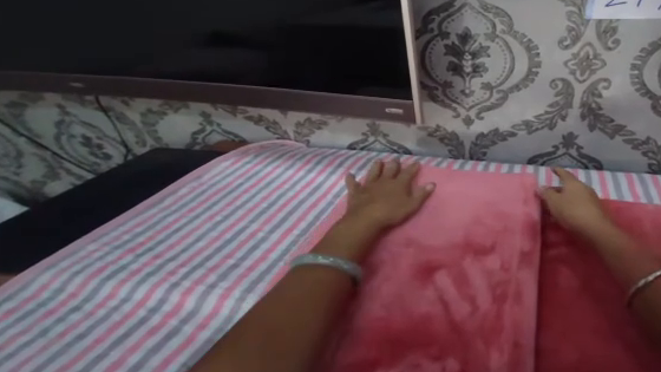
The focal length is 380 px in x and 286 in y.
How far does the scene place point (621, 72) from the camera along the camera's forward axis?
0.417 m

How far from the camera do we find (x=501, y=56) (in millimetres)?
482

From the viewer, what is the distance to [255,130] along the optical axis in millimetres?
855

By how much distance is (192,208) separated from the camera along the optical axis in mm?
680

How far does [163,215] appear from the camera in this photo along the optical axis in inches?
26.86

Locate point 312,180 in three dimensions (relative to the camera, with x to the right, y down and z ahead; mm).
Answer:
(-23, -14, 675)

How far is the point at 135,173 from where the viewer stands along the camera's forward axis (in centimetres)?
93.5

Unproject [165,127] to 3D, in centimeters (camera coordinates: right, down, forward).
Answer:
(-32.9, -17.3, 96.6)

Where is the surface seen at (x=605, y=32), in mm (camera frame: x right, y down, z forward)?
(352, -263, 388)

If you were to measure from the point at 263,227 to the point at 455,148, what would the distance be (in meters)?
0.345

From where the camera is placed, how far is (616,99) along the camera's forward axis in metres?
0.454

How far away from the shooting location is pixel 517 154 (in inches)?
24.15

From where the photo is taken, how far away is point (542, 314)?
1.166ft

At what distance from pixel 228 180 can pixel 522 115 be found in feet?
1.657

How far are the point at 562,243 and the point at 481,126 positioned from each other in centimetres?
29.4
